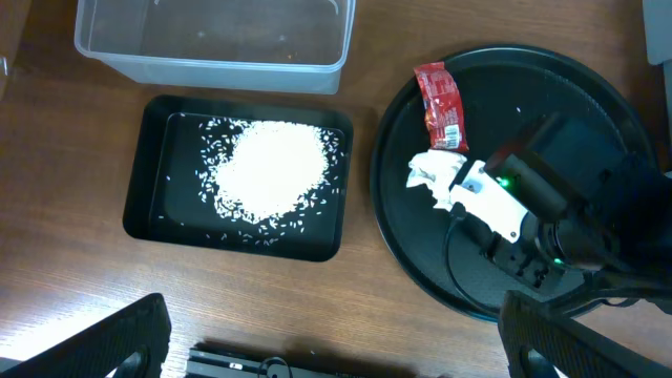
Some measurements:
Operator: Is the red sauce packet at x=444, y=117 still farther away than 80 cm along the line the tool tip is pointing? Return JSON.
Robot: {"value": false}
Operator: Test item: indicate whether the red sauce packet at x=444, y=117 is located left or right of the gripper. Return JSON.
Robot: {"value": "right"}
